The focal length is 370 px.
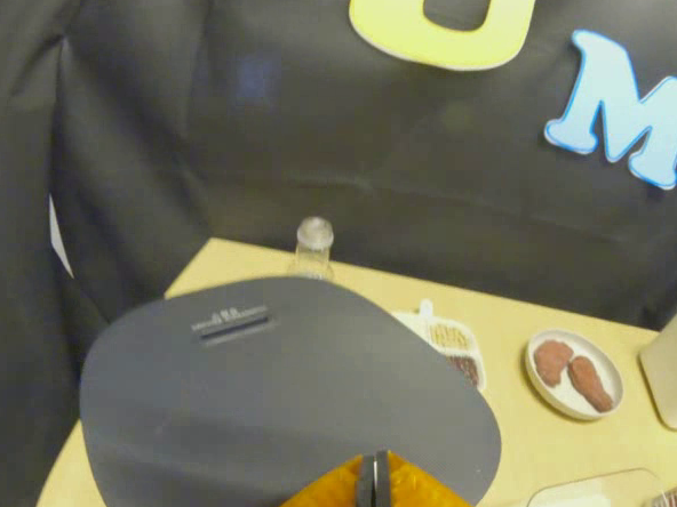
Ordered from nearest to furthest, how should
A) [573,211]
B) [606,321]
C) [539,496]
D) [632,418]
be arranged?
1. [539,496]
2. [632,418]
3. [573,211]
4. [606,321]

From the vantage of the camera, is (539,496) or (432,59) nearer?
(539,496)

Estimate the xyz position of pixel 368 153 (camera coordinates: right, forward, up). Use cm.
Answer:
(5.0, 62.7, 20.3)

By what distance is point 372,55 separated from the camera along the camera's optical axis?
0.535m

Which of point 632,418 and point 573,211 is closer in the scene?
point 632,418

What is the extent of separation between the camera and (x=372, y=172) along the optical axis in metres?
0.645

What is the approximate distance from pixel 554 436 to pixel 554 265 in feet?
1.415

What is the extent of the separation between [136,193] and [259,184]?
27.3cm

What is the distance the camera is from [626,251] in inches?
25.55

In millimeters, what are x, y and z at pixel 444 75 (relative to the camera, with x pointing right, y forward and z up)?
(167, 539, 351)

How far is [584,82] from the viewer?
0.488 meters

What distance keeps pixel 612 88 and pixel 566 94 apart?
10.8 cm

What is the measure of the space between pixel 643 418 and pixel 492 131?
667 mm

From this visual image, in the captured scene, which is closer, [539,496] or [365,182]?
[539,496]

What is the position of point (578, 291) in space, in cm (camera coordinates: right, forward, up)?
(55.8, 72.1, -8.4)

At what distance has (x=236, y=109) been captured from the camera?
605mm

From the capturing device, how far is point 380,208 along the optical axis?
0.679 m

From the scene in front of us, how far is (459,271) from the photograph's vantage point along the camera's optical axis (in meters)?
0.728

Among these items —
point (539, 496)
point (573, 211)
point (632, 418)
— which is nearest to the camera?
point (539, 496)

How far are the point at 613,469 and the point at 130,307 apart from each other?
1.110 m

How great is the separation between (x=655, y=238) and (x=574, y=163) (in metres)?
0.324

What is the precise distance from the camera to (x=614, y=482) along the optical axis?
31.7 cm

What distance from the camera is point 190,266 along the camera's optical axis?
67.0 centimetres
